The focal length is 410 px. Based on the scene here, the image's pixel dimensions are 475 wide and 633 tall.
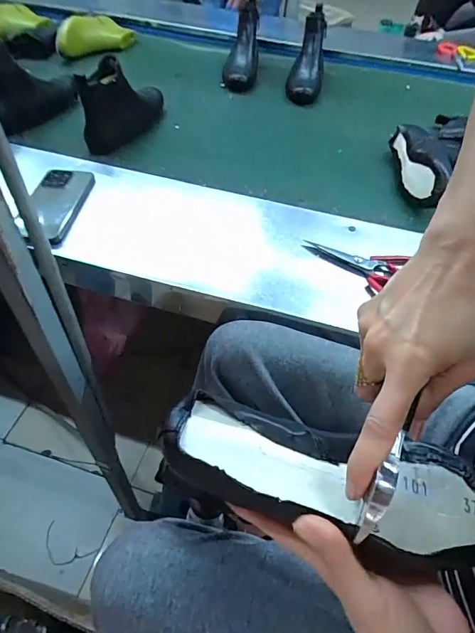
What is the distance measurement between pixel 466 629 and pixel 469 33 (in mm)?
1533

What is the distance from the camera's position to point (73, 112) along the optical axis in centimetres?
82.4

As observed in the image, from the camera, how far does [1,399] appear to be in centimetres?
124.8

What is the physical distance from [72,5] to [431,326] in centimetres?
160.7

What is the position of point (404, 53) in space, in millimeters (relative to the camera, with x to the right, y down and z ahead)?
(478, -749, 1165)

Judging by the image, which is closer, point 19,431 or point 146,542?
point 146,542

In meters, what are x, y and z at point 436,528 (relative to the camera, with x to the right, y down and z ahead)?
(0.127, 0.135, 0.260)

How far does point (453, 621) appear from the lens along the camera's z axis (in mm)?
246

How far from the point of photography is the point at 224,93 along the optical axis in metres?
0.986

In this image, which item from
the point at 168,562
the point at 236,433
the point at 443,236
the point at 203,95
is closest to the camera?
the point at 443,236

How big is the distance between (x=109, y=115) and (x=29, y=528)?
1010 millimetres

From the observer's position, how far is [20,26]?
1170 millimetres

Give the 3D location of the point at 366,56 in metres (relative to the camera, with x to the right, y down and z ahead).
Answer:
(0.360, -0.725, 1.140)

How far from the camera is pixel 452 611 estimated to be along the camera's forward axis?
250 mm

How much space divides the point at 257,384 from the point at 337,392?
0.094 meters

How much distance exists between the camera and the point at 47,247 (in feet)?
1.426

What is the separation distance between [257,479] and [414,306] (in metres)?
0.149

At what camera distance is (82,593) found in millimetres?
947

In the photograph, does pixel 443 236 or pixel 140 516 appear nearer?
pixel 443 236

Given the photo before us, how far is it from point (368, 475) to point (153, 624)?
227 mm

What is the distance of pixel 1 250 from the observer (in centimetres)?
37.1

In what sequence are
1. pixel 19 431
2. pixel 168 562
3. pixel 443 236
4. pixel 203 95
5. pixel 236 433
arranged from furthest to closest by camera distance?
pixel 19 431, pixel 203 95, pixel 168 562, pixel 236 433, pixel 443 236

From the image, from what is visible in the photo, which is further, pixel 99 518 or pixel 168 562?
pixel 99 518
